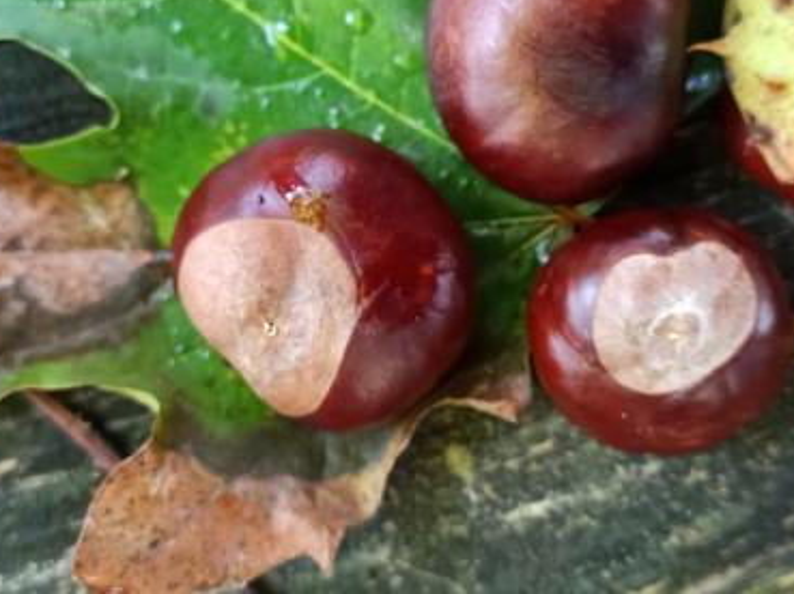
How wide is the chestnut with pale scar at [325, 276], for grasping purposes (inches)? Number only.
1.3

What's the spatial distance between the glossy brown chestnut at [558, 48] and the chestnut with pale scar at [325, 276] (inches)? Number only.
1.4

